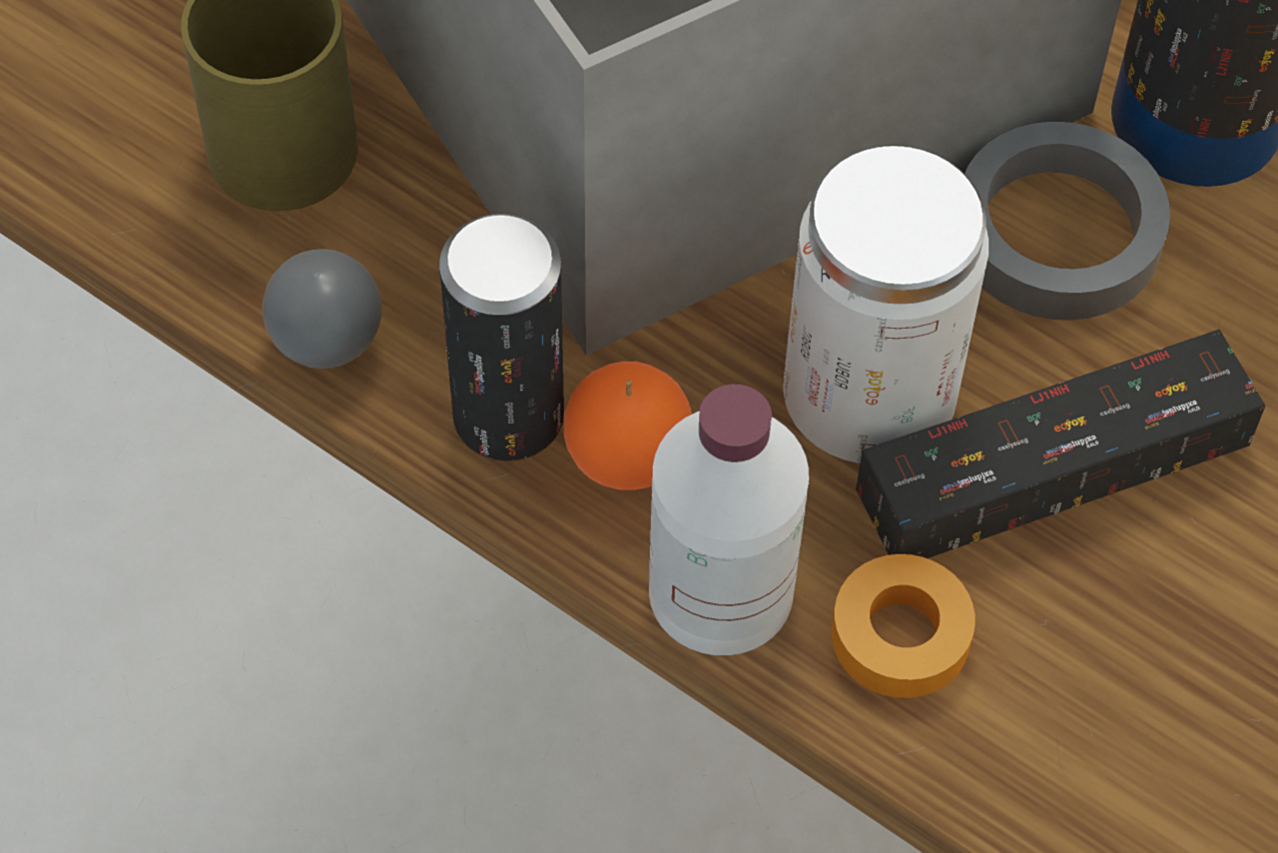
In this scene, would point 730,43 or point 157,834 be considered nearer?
point 730,43

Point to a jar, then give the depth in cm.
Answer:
(883, 299), 117.1 cm

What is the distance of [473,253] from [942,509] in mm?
243

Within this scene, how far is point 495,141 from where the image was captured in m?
1.297

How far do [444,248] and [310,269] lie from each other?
0.356 feet

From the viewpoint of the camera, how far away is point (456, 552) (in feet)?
7.494

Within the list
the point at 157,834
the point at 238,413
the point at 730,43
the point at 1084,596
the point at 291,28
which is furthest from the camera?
the point at 238,413

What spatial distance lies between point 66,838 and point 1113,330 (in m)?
1.127

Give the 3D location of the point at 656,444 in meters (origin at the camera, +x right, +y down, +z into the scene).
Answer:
(0.008, 0.008, 1.242)

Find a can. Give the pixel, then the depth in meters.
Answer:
(503, 336), 1.192 meters

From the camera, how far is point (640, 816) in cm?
216.3

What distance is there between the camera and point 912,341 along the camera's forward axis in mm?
1193

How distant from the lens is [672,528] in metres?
1.159

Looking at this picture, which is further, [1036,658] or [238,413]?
[238,413]

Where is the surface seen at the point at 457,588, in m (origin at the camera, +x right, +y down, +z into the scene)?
(-0.151, 0.135, 2.266)

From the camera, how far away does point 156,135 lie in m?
1.386

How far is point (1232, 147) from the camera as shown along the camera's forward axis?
1.350 m

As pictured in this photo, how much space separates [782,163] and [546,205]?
0.369 ft

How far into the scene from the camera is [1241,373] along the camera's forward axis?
1.275 metres
